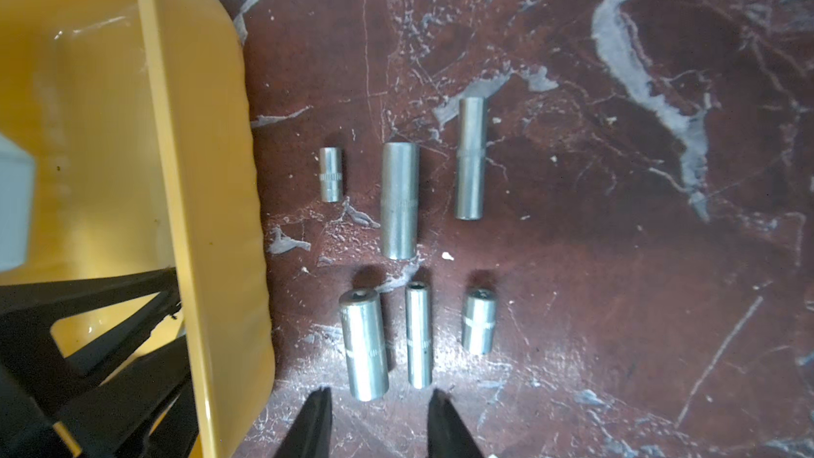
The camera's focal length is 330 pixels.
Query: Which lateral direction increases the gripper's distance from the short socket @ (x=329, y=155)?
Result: right
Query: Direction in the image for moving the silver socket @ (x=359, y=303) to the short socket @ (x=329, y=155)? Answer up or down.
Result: up
